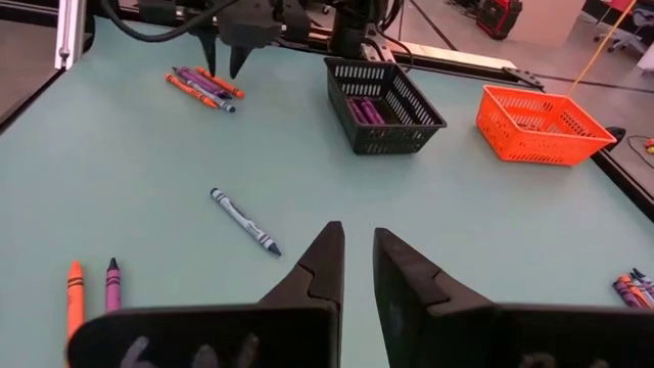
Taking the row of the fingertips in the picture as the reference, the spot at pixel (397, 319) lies below it.
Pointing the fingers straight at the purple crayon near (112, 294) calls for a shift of 15.6 centimeters to the left and 8.9 centimeters down.
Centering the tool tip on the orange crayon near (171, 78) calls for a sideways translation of 21.3 centimeters to the left.
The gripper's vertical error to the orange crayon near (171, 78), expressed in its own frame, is 3.7 centimeters up.
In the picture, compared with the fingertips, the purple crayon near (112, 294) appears lower.
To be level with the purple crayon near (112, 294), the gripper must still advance 8.2 centimeters.
